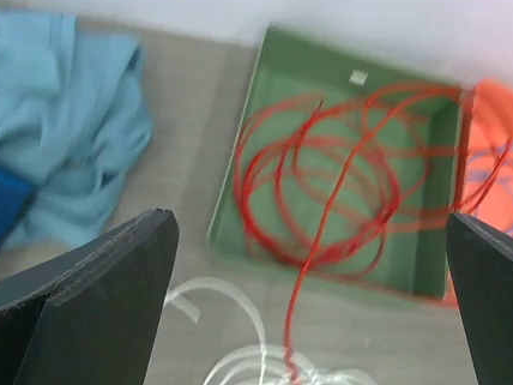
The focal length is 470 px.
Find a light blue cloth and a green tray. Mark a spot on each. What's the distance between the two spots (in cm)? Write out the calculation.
Light blue cloth: pixel (38, 94), depth ~ 31.7 cm
Green tray: pixel (294, 64), depth ~ 43.2 cm
Offset in the image plane ~ 17.3 cm
Depth offset = 43.2 - 31.7 = 11.5 cm
Total distance = sqrt(offset in the image plane**2 + depth offset**2) = sqrt(17.3**2 + 11.5**2) = 20.8 cm
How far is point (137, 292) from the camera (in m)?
0.116
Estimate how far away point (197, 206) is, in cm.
39.0
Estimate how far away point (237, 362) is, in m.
0.355
